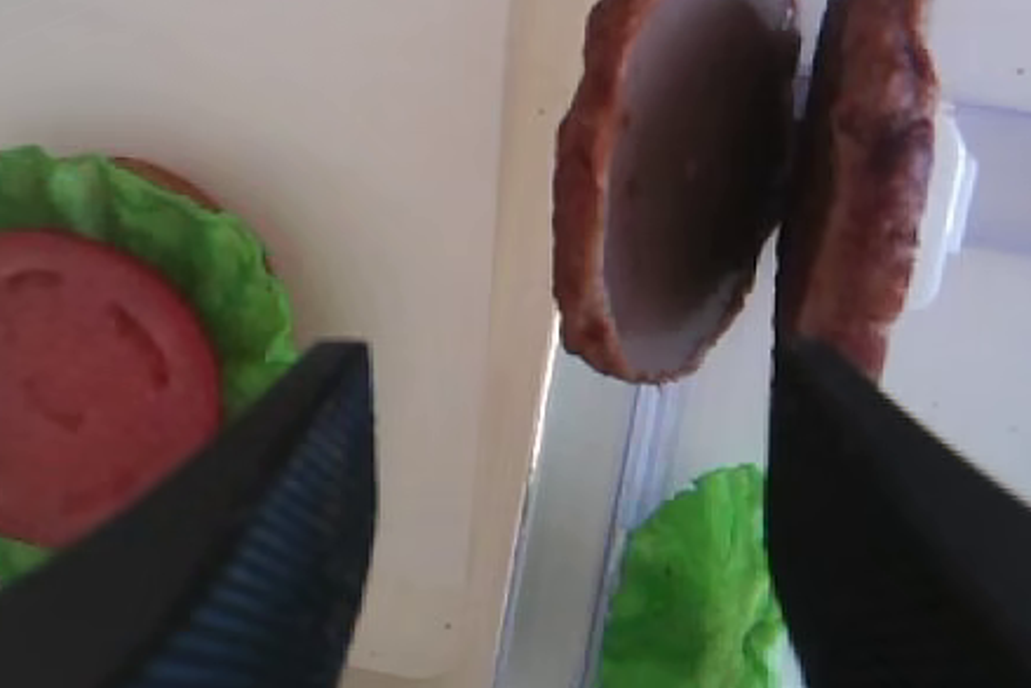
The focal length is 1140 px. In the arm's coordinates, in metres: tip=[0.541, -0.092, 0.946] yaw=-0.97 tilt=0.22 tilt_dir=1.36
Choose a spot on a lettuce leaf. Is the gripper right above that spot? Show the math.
Lettuce leaf: pixel (19, 189)
Going straight down, the gripper lands at: (636, 224)
Offset right in the picture: about -0.152 m
Offset up in the picture: about -0.012 m (measured in the arm's xy plane; from this camera angle, the point appears above the landing spot)
Picture right, in the arm's axes = (cos(yaw), sin(yaw)) = (cos(-0.97), sin(-0.97)) = (0.565, -0.825)
Picture up, in the arm's axes = (-sin(yaw), cos(yaw)) = (0.825, 0.565)
Move = offset right * picture right + offset up * picture up = -0.152 * (0.565, -0.825) + (-0.012) * (0.825, 0.565) = (-0.096, 0.119) m
Target = tip + move = (0.541, -0.092) + (-0.096, 0.119) = (0.445, 0.027) m
Length of the move = sqrt((-0.096)^2 + 0.119^2) = 0.153 m
Lined up (within 0.02 m)? 0.153 >= 0.02, so no
